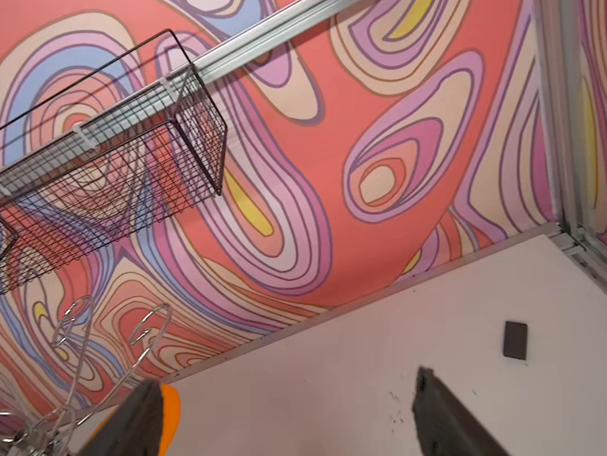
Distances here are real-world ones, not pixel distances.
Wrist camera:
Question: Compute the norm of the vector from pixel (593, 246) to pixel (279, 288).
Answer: 50.6 centimeters

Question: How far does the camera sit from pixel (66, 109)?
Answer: 48.8 centimeters

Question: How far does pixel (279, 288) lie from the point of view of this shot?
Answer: 68.8 centimeters

